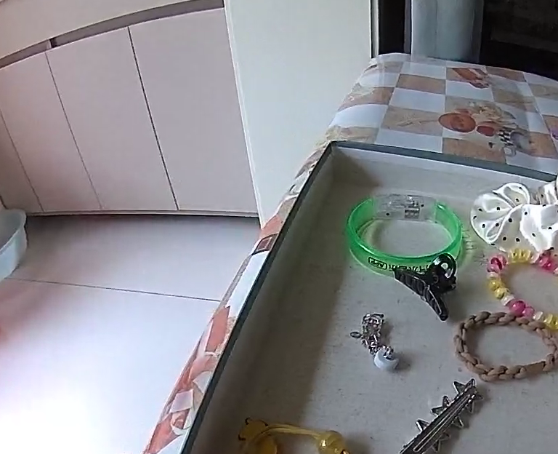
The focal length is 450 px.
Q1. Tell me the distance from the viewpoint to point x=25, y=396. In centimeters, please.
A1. 93.9 cm

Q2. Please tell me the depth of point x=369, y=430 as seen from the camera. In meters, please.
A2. 0.190 m

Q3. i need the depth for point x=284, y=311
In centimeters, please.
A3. 25.8 cm

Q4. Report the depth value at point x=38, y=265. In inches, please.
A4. 53.0 in

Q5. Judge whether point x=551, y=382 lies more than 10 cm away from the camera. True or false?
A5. True

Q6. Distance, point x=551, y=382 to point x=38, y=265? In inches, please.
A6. 58.7 in

